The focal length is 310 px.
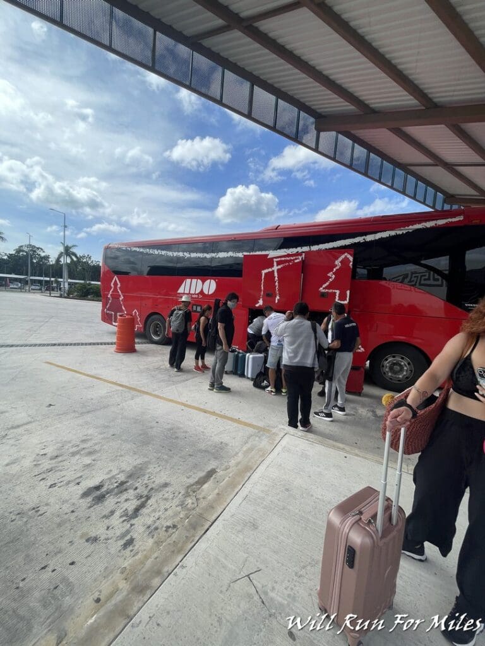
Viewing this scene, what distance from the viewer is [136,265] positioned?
10.9 meters

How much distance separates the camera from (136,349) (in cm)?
920

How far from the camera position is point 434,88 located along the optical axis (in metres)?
7.27

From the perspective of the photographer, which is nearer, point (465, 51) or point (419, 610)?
point (419, 610)

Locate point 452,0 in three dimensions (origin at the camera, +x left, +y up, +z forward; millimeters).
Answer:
(-3344, 5144, 4914)

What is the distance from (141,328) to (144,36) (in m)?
7.79

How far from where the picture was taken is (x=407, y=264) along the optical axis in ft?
20.0

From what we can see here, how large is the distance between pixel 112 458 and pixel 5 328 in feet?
37.6

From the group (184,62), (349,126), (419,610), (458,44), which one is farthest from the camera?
(349,126)

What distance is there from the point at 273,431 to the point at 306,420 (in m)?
0.55

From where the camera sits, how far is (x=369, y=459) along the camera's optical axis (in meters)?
3.33

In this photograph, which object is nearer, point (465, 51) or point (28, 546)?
point (28, 546)

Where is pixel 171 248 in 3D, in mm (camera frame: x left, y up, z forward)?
(2272, 2373, 9867)

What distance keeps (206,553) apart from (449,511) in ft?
4.96

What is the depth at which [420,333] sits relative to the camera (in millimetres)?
5980

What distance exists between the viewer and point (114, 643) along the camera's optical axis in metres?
1.51

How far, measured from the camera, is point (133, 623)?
1610 mm

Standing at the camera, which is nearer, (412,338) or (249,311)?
(412,338)

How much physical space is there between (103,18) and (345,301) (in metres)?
7.33

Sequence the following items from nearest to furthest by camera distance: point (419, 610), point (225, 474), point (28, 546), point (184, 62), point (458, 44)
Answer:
point (419, 610) < point (28, 546) < point (225, 474) < point (458, 44) < point (184, 62)

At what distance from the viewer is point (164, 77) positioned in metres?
6.99

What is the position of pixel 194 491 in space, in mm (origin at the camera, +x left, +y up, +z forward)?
(439, -1530, 2805)

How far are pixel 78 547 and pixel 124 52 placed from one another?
841 cm
